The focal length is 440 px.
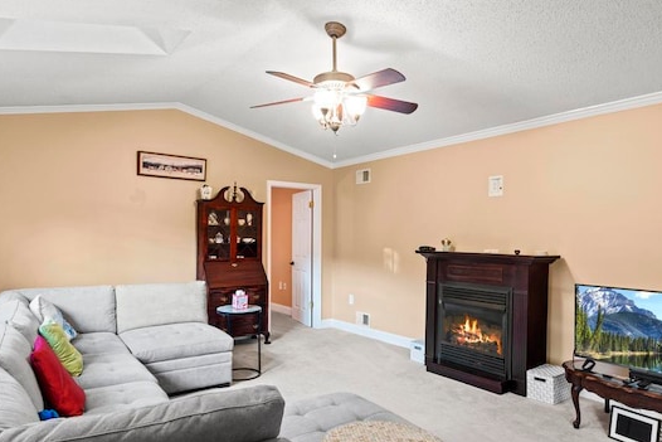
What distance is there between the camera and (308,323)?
258 inches

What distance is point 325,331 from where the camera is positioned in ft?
20.4

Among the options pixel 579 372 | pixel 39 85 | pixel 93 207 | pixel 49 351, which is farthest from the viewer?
pixel 93 207

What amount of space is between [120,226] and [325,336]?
2.92 metres

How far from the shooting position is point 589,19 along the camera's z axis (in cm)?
257

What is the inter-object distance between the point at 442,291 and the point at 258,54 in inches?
112

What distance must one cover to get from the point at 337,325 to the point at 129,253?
3.06 metres

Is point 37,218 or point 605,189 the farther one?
point 37,218

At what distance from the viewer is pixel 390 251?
5721 millimetres

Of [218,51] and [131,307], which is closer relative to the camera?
[218,51]

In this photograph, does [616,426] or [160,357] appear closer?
[616,426]

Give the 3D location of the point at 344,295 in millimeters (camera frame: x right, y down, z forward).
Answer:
(198, 1107, 6444)

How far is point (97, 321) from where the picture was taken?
13.6 ft

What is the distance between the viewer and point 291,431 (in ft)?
6.75

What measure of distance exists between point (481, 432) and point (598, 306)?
1337 mm

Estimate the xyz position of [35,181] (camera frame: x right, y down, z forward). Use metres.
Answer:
(-3.02, -0.39, 4.53)

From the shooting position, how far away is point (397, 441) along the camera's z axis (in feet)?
5.44

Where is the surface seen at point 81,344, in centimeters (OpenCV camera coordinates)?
(-210, 104, 366)

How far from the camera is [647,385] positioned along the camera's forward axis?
2.85m

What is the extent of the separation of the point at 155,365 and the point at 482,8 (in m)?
3.54

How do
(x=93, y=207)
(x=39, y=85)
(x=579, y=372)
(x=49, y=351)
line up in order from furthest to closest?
1. (x=93, y=207)
2. (x=39, y=85)
3. (x=579, y=372)
4. (x=49, y=351)

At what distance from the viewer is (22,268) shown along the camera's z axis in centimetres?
444

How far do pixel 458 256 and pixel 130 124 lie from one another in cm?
390
